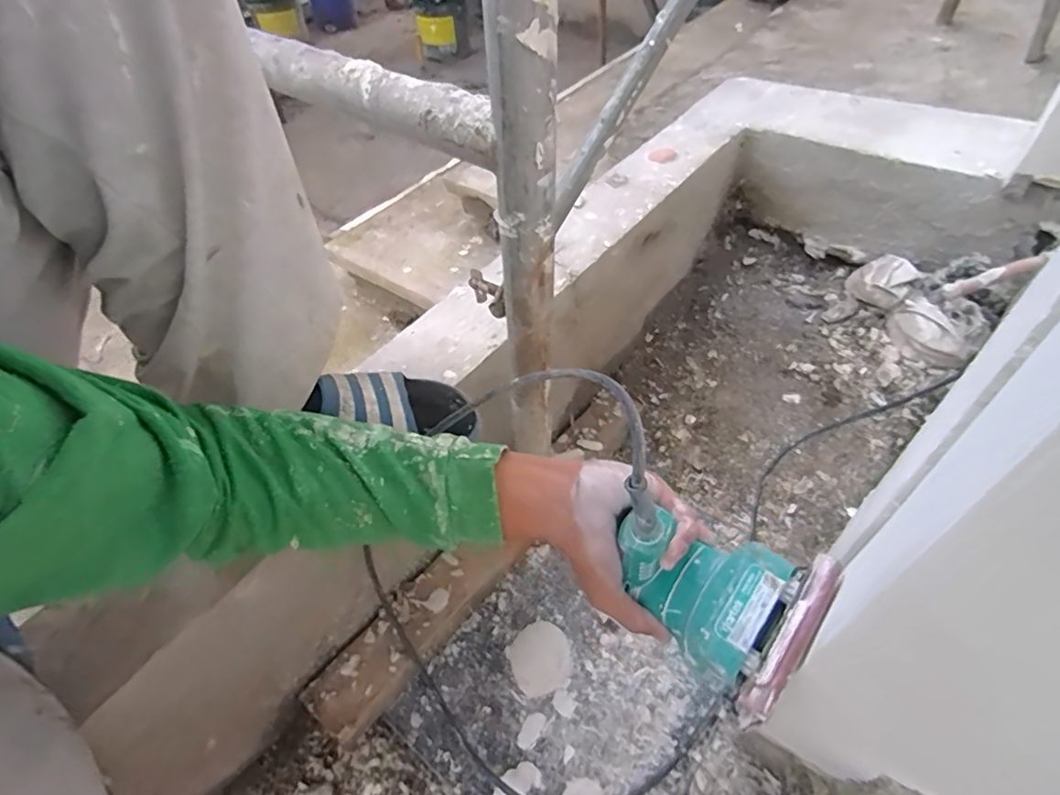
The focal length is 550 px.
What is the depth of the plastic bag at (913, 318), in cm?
83.8
